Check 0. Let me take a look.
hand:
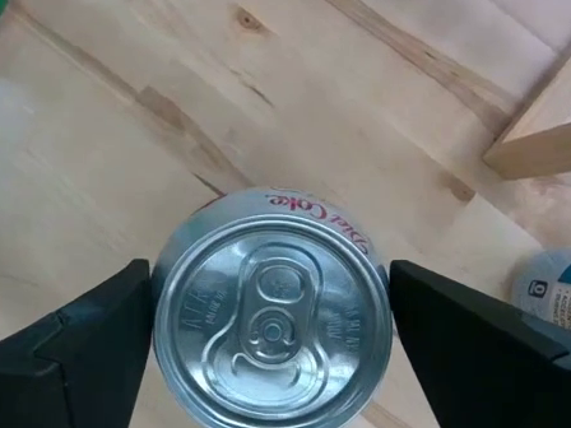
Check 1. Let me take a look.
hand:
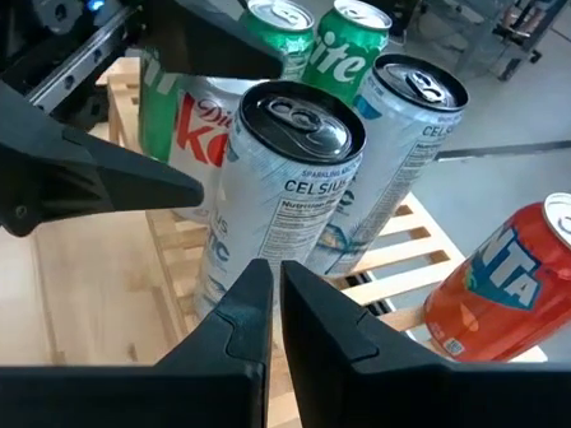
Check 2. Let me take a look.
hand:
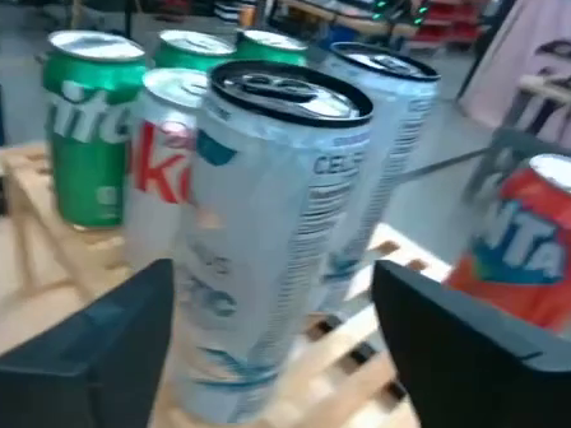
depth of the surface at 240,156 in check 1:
17 cm
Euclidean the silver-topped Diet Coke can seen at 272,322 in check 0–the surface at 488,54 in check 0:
21 cm
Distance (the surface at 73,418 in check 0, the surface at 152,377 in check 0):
17 cm
